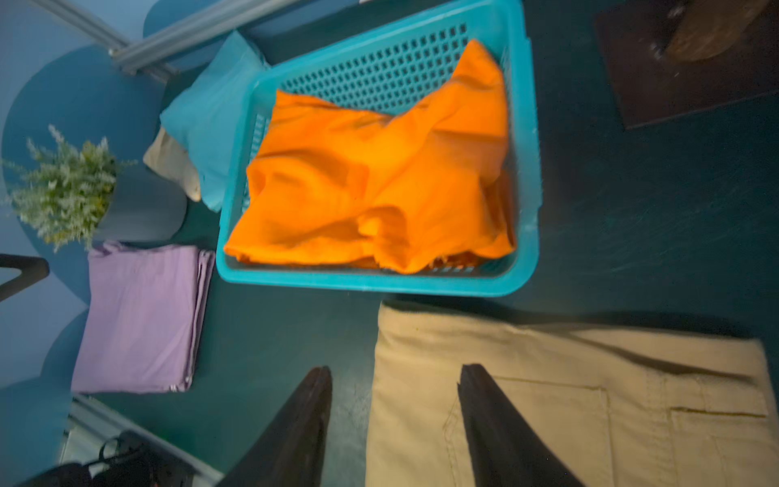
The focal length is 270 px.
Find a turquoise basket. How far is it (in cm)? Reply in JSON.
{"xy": [377, 72], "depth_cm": 33.6}
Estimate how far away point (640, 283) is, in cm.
25.2
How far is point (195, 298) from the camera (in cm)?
46.7
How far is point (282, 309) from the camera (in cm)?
40.9
